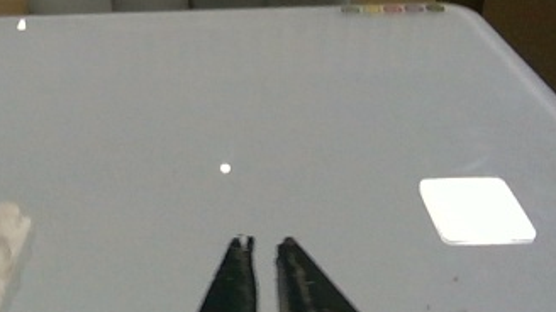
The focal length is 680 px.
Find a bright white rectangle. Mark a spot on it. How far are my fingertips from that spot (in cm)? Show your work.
Where the fingertips would meet: at (233, 253), depth ≈ 10.0 cm
Bright white rectangle: at (472, 211), depth ≈ 54.7 cm
Forward = object depth - fingertip depth = 54.7 - 10.0 = 44.7 cm
Right of the fingertips ≈ 22.9 cm
Down from the fingertips ≈ 6.7 cm
Distance = sqrt(forward^2 + right^2 + down^2) = sqrt(44.7^2 + 22.9^2 + 6.7^2) = 50.7 cm
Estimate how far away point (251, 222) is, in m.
0.541
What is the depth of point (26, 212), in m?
0.557
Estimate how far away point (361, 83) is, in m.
0.728
